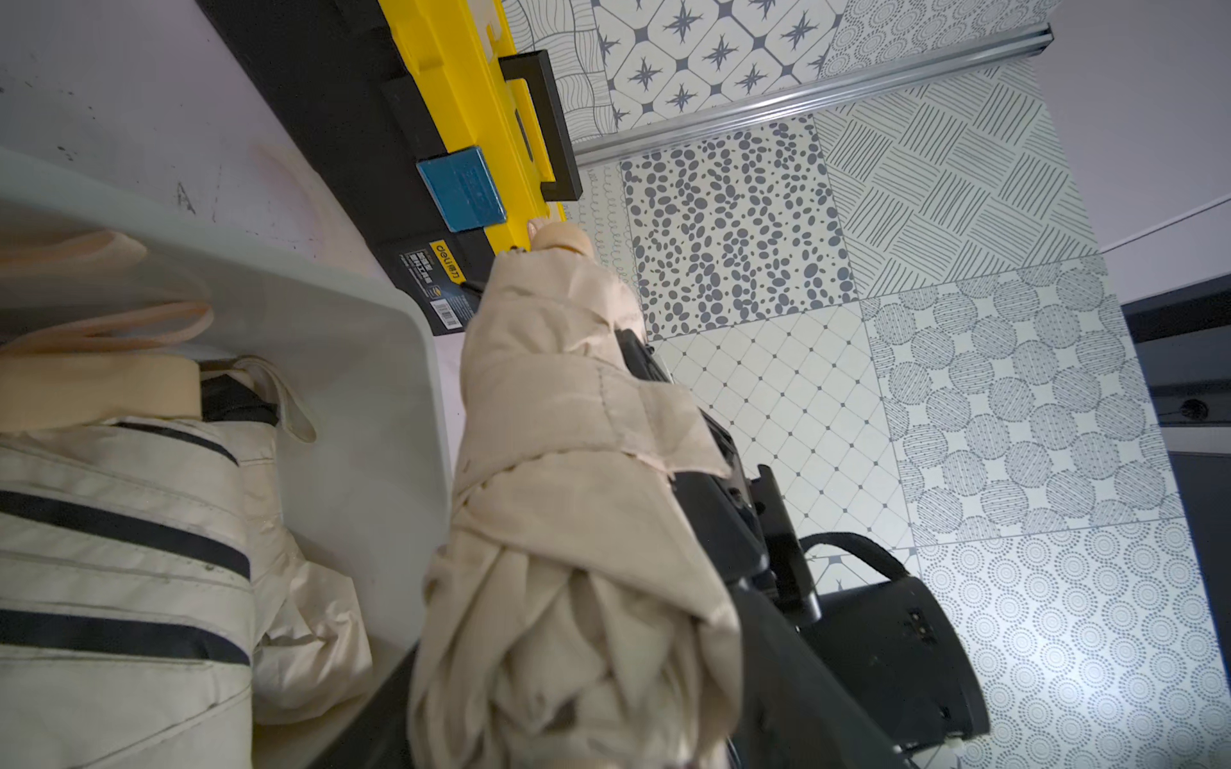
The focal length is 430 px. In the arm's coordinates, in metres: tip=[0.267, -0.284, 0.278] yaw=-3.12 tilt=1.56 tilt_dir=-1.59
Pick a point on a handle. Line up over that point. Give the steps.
Handle: pixel (527, 68)
Going straight down, the gripper lands at: (70, 711)
Offset right in the image ≈ -0.136 m (as if seen from straight overhead; perspective puts the point's pixel right of the landing spot)
Offset up in the image ≈ 0.396 m
Image right, in the arm's axes = (cos(yaw), sin(yaw)) = (cos(-3.12), sin(-3.12)) = (-1.000, -0.022)
Image up, in the arm's axes = (-sin(yaw), cos(yaw)) = (0.022, -1.000)
Move = offset right × image right + offset up × image up = -0.136 × (-1.000, -0.022) + 0.396 × (0.022, -1.000) = (0.145, -0.393) m
Goal = tip + move = (0.267, -0.284) + (0.145, -0.393) = (0.412, -0.677) m
Distance to move = √(0.145² + (-0.393)²) = 0.419 m
Lined up already (within 0.02 m)? 0.419 ≥ 0.02, so no
